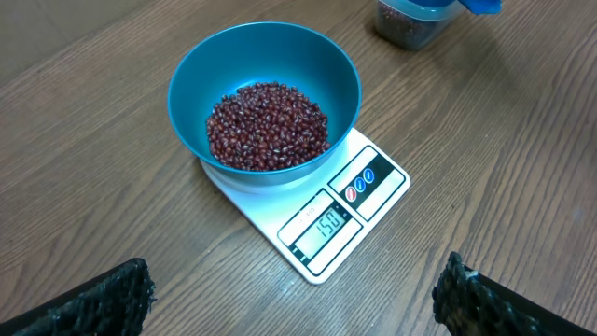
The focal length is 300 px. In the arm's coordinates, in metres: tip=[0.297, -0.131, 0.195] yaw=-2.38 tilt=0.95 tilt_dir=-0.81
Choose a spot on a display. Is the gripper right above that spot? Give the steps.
Display: at (322, 227)
Where the gripper would land: (298, 311)
Offset right in the image ≈ 0.022 m
Offset up in the image ≈ 0.074 m
Image right, in the arm's axes = (cos(yaw), sin(yaw)) = (cos(-2.38), sin(-2.38)) = (-0.724, -0.690)
Image up, in the arm's axes = (-sin(yaw), cos(yaw)) = (0.690, -0.724)
Move = offset right × image right + offset up × image up = 0.022 × (-0.724, -0.690) + 0.074 × (0.690, -0.724) = (0.035, -0.069) m
Goal = tip + move = (0.297, -0.131) + (0.035, -0.069) = (0.332, -0.200) m
Distance to move = √(0.035² + (-0.069)²) = 0.077 m
Lined up (within 0.02 m)? 0.077 ≥ 0.02, so no
